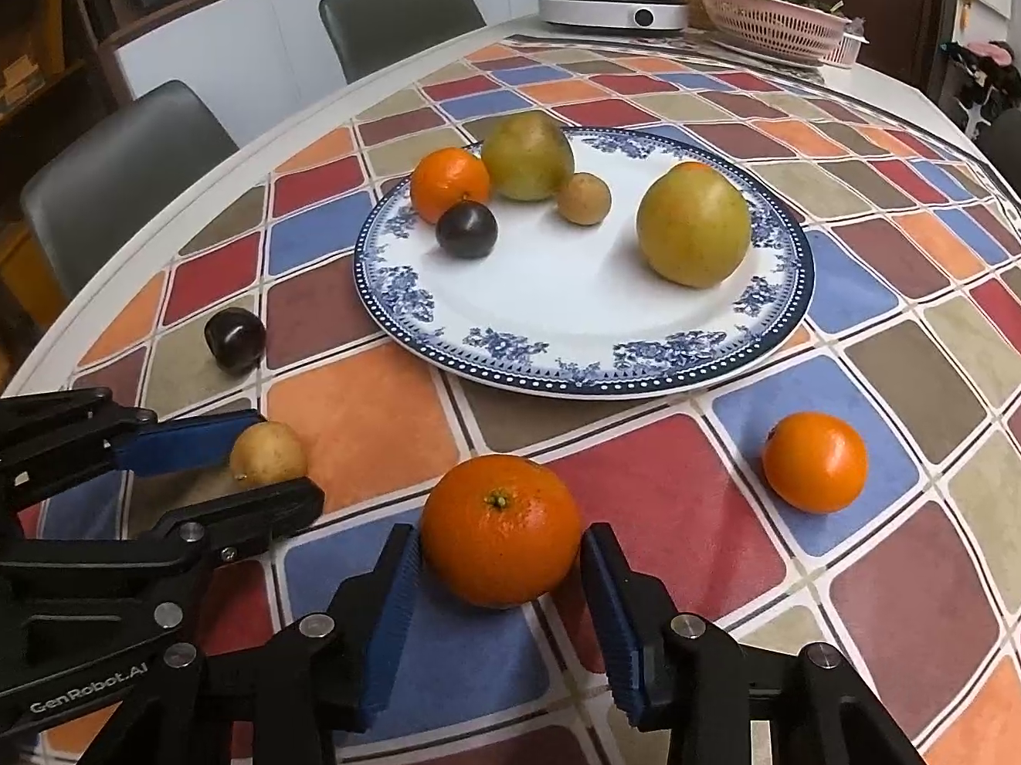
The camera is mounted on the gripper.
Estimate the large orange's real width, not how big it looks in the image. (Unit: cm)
roughly 3.8 cm
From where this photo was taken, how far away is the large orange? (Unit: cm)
Depth: 10.4 cm.
